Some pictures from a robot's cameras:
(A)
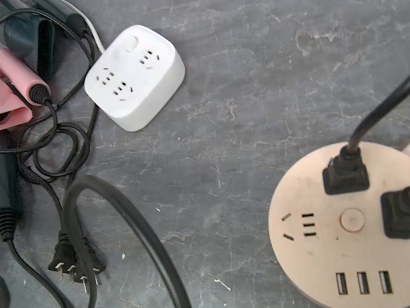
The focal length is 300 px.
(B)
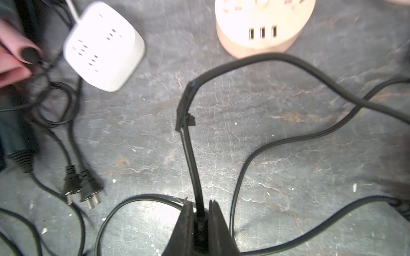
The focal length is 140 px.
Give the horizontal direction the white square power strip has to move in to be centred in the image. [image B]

Right

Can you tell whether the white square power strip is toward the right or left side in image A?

Left

